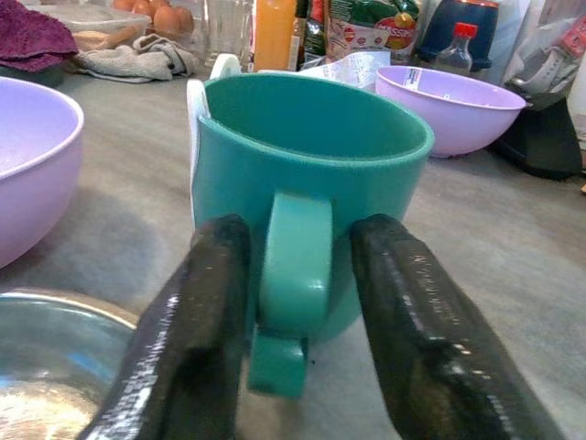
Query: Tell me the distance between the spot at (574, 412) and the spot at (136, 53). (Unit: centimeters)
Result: approx. 52.5 cm
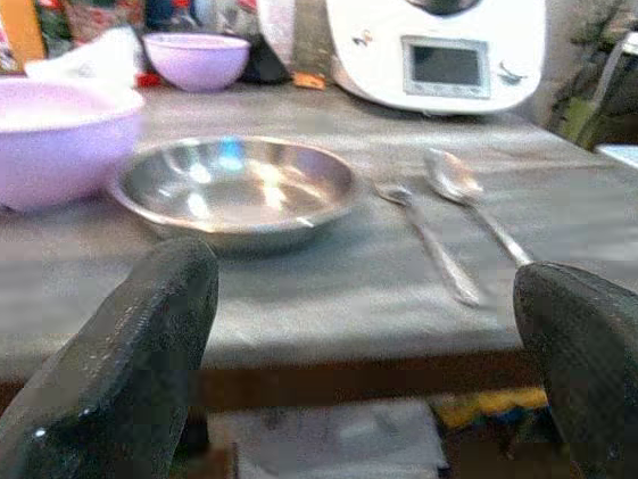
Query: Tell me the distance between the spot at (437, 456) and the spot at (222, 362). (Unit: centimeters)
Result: approx. 59.3 cm
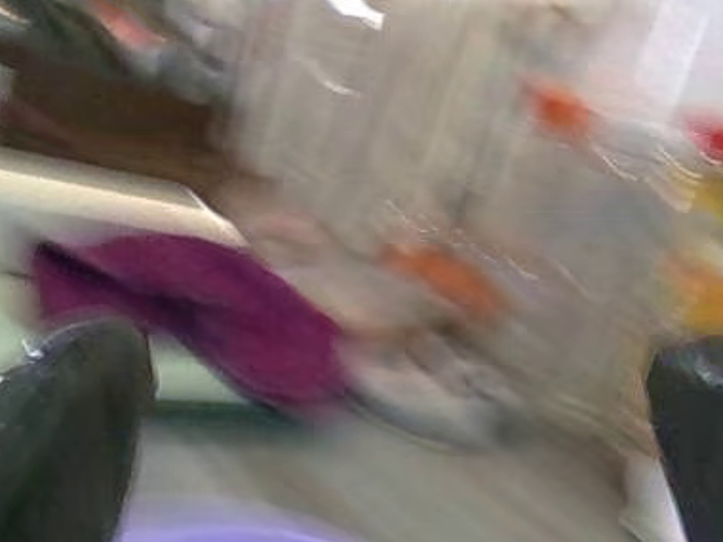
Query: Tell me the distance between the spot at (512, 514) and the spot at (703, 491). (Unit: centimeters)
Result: approx. 37.4 cm
